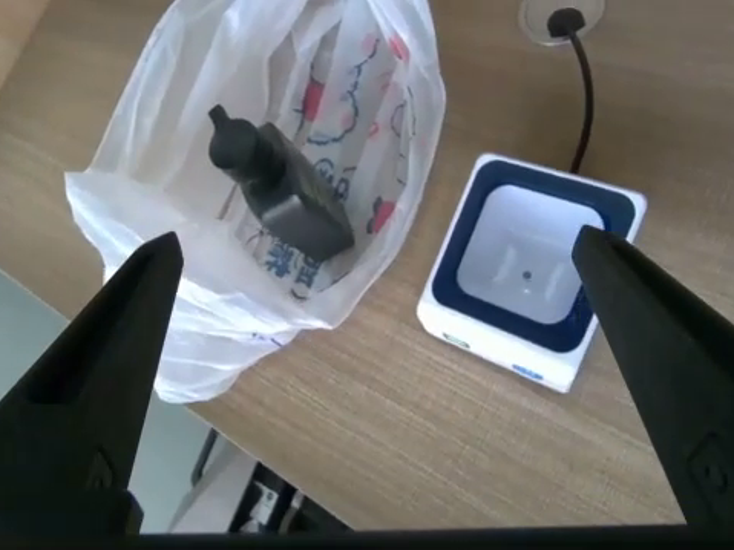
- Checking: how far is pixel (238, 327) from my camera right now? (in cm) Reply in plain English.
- Its depth is about 32.2cm.
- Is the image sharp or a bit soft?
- It's a bit soft, with fine details like small print not clearly resolved.
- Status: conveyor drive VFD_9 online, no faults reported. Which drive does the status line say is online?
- The drive reported online is VFD_9.
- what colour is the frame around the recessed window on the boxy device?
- Dark navy blue
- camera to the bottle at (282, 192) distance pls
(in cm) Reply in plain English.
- Around 30.0cm.
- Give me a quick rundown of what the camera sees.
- A wooden tabletop holds an open white plastic bag with a dark bottle in it, next to a boxy white device with a dark blue rim. A black cable runs from behind the device to a round fitting in the table. Two black gripper fingers reach in from the left and right sides.
